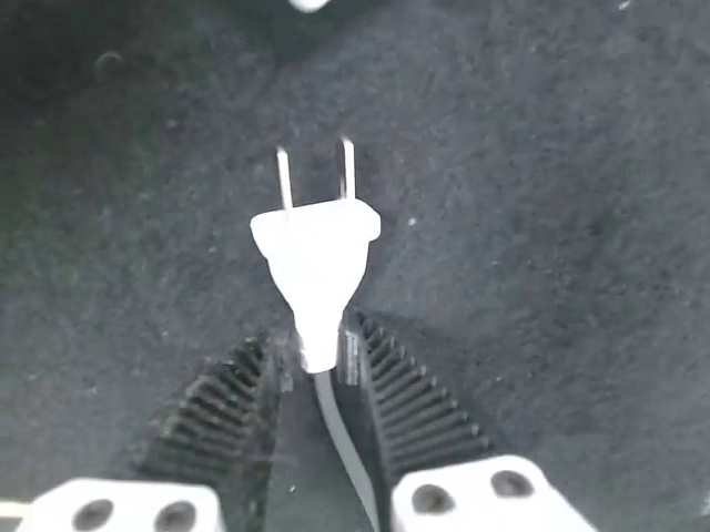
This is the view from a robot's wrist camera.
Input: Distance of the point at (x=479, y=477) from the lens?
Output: ~0.075 metres
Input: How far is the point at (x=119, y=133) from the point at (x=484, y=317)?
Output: ~0.091 metres
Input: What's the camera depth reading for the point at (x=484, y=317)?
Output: ~0.123 metres
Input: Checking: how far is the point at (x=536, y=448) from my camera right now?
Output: ~0.138 metres
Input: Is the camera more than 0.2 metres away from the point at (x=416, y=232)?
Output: no
